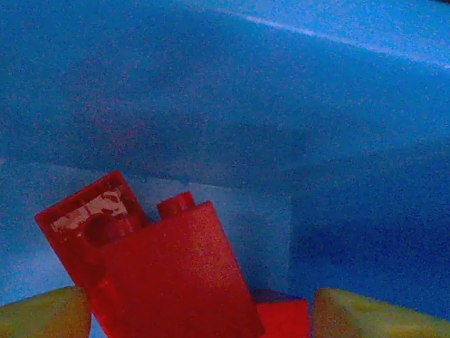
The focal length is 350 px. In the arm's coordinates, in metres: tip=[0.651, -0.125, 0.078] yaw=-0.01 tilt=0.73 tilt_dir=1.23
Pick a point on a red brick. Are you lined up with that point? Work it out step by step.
Red brick: pixel (163, 278)
Spot straight below the gripper: (199, 306)
Gap right in the picture ≈ -0.010 m
Gap up in the picture ≈ 0.007 m
Picture right, in the arm's axes = (cos(yaw), sin(yaw)) = (cos(-0.01), sin(-0.01)) = (1.000, -0.010)
Picture up, in the arm's axes = (-sin(yaw), cos(yaw)) = (0.010, 1.000)
Move = gap right × picture right + gap up × picture up = -0.010 × (1.000, -0.010) + 0.007 × (0.010, 1.000) = (-0.010, 0.007) m
Target = tip + move = (0.651, -0.125) + (-0.010, 0.007) = (0.641, -0.118) m
Length of the move = √((-0.010)² + 0.007²) = 0.012 m
Lined up (within 0.02 m)? 0.012 < 0.02, so yes
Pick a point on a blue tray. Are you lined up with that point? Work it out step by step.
Blue tray: pixel (177, 79)
Spot straight below the gripper: (199, 306)
Gap right in the picture ≈ -0.013 m
Gap up in the picture ≈ 0.047 m
Picture right, in the arm's axes = (cos(yaw), sin(yaw)) = (cos(-0.01), sin(-0.01)) = (1.000, -0.010)
Picture up, in the arm's axes = (-sin(yaw), cos(yaw)) = (0.010, 1.000)
Move = gap right × picture right + gap up × picture up = -0.013 × (1.000, -0.010) + 0.047 × (0.010, 1.000) = (-0.013, 0.047) m
Target = tip + move = (0.651, -0.125) + (-0.013, 0.047) = (0.638, -0.078) m
Length of the move = √((-0.013)² + 0.047²) = 0.049 m
Lined up (within 0.02 m)? 0.049 ≥ 0.02, so no
